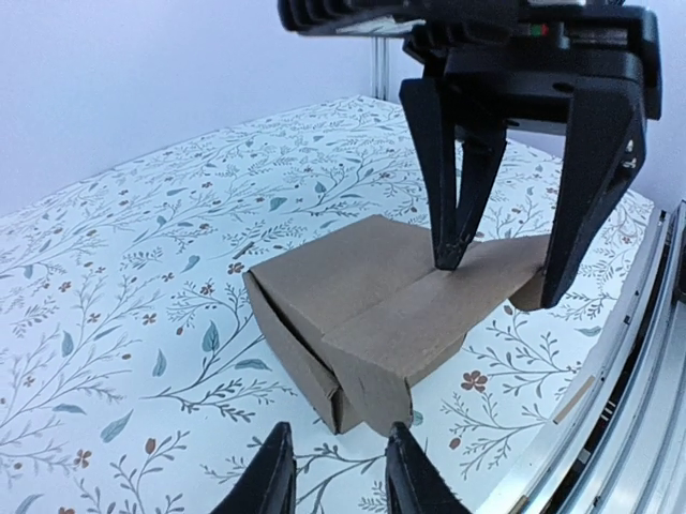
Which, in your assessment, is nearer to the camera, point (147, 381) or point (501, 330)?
point (147, 381)

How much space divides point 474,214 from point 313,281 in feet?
0.29

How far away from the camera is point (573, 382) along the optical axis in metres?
0.21

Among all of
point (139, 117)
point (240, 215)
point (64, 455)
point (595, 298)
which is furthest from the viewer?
point (139, 117)

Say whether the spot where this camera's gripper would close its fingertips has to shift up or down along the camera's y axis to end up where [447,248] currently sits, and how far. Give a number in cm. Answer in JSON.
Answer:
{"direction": "up", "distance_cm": 5.4}

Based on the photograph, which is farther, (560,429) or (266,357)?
(266,357)

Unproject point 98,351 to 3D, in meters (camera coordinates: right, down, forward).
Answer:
(-0.200, 0.083, 0.249)

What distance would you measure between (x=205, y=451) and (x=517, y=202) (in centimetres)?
41.8

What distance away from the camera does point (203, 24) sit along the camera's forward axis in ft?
1.82

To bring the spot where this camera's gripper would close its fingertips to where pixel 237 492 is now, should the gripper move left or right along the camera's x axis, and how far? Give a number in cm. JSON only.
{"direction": "left", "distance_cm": 2.1}

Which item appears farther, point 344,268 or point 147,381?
point 147,381

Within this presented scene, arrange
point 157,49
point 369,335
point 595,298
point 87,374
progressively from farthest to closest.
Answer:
point 157,49 → point 595,298 → point 87,374 → point 369,335

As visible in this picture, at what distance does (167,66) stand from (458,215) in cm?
62.8

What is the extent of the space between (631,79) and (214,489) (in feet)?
0.86

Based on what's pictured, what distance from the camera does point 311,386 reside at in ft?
0.64

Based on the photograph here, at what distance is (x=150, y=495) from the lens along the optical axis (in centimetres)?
16.4

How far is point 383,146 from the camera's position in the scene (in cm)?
56.4

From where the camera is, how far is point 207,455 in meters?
0.19

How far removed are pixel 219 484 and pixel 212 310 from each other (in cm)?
14.9

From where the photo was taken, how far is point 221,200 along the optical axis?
438 mm

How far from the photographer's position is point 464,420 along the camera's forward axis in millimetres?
204

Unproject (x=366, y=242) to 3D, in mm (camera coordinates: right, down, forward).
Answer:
(16, -5, 222)

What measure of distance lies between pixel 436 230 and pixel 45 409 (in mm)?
302

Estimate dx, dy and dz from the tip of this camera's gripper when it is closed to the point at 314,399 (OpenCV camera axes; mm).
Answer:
(-15, 35, 111)

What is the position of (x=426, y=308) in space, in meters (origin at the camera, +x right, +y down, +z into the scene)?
(0.031, 0.021, 0.130)

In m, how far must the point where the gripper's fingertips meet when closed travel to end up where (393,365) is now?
0.03

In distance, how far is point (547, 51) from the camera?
0.09 metres
